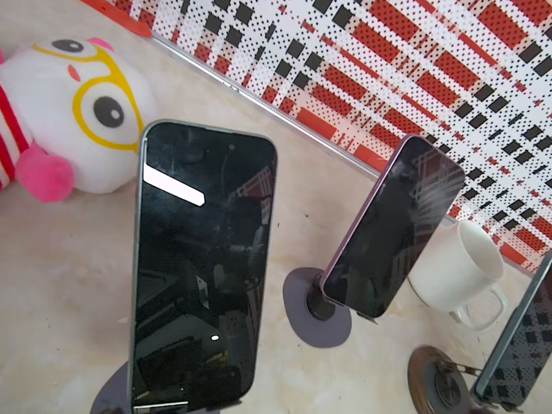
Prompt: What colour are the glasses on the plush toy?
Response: The plush toy's glasses are yellow.

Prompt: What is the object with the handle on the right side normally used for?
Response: Holding drinks

Prompt: I want to know how far the spot at (49, 323) is from the phone near (201, 270). A rough figure will do.
Response: 14 centimeters

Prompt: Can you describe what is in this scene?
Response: Three phones with dark screens are held up on stands on a pale marbled surface. A plush toy lies at the upper left and a mug stands on the right. A red, black and white plaid pattern fills the upper right.

Prompt: Where along the depth axis is the phone near (201, 270), counting from the camera? A rough figure will do.
Response: 19 centimeters

Prompt: Give the depth of the spot at (382, 392) relative to the camera. A rough figure will do.
Response: 35 centimeters

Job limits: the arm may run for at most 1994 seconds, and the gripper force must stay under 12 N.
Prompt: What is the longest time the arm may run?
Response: 1994 seconds

